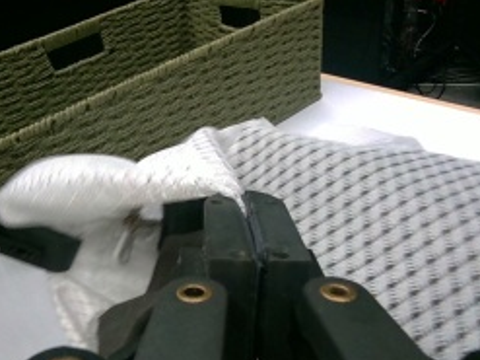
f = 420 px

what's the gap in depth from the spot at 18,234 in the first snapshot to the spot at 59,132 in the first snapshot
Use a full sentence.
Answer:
Subtracting the depth of the spot at 18,234 in the first snapshot from that of the spot at 59,132 in the first snapshot gives 0.113m.
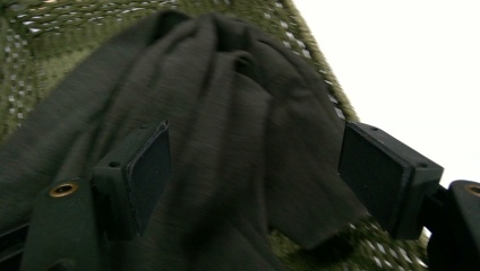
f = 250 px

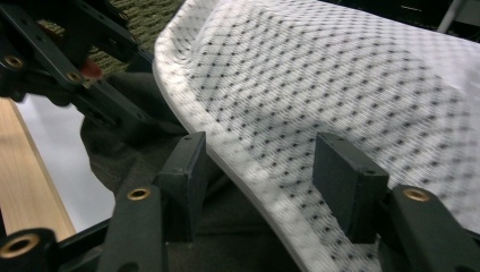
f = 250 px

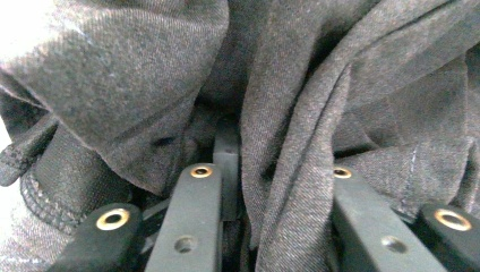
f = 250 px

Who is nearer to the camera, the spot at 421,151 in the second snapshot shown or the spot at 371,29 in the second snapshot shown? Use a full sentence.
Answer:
The spot at 421,151 in the second snapshot shown and the spot at 371,29 in the second snapshot shown differ in depth, and the closer of them is the spot at 421,151 in the second snapshot shown.
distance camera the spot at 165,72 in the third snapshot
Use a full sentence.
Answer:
Along the camera's viewing axis, the spot at 165,72 in the third snapshot is 0.146m out.
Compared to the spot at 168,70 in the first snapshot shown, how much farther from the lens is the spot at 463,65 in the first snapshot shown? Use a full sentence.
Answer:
The depth of the spot at 463,65 in the first snapshot shown minus the depth of the spot at 168,70 in the first snapshot shown comes out to 1.594m.
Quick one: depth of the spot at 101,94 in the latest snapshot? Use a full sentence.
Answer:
Measured from the camera, the spot at 101,94 in the latest snapshot is 0.061m away.
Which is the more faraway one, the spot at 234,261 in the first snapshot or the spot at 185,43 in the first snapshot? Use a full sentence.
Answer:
For the spot at 234,261 in the first snapshot versus the spot at 185,43 in the first snapshot, the deeper object is the spot at 185,43 in the first snapshot.
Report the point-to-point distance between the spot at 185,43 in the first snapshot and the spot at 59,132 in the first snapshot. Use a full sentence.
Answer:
The Euclidean distance from the spot at 185,43 in the first snapshot to the spot at 59,132 in the first snapshot measures 0.394m.
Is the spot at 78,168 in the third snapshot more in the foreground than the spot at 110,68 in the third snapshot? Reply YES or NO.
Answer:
YES.
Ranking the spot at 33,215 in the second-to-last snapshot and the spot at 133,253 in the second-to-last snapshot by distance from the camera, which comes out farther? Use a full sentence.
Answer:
Between the spot at 33,215 in the second-to-last snapshot and the spot at 133,253 in the second-to-last snapshot, the greater distance from the camera belongs to the spot at 33,215 in the second-to-last snapshot.
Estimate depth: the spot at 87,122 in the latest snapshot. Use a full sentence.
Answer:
The photo places the spot at 87,122 in the latest snapshot at a depth of 0.062m.
